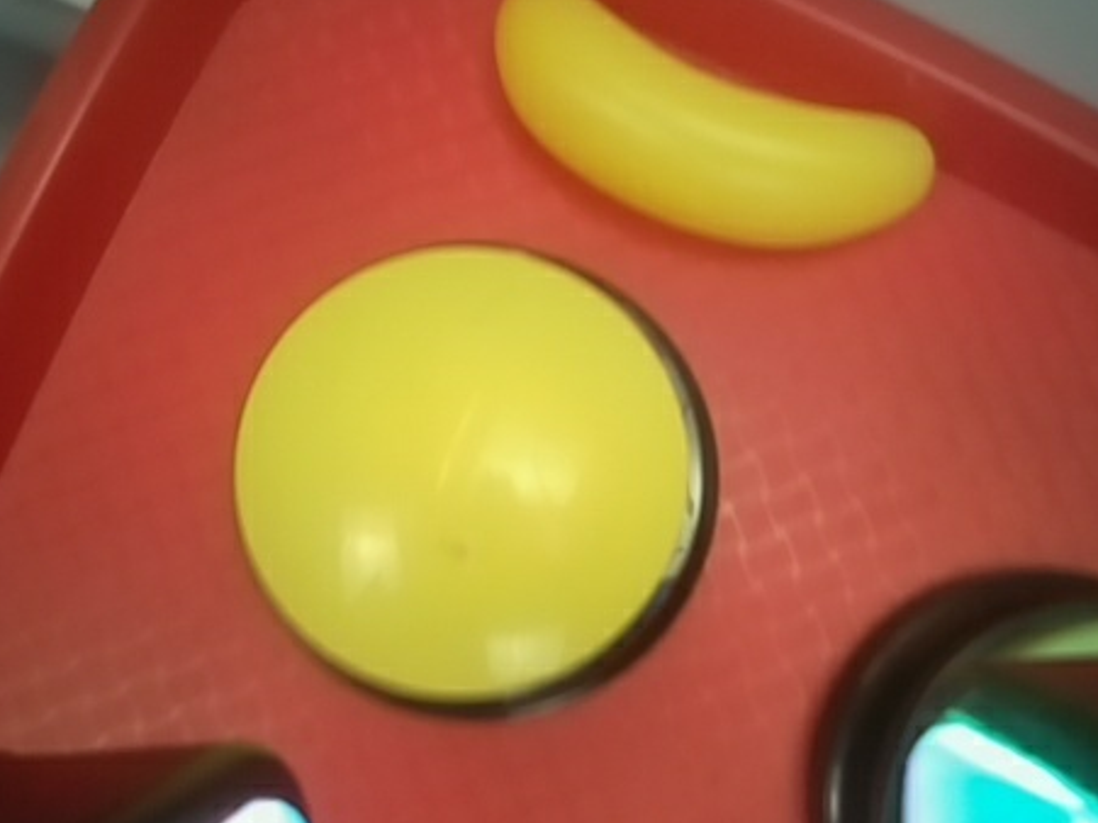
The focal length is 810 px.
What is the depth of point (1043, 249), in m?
0.161
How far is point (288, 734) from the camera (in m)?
0.148
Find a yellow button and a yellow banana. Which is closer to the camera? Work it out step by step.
Yellow button: at (475, 444), depth ≈ 11.9 cm
Yellow banana: at (724, 161), depth ≈ 14.0 cm
Depths: 11.9 < 14.0
Closer: yellow button
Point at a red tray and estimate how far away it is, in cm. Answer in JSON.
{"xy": [1087, 364], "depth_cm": 16.0}
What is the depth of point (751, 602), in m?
0.154
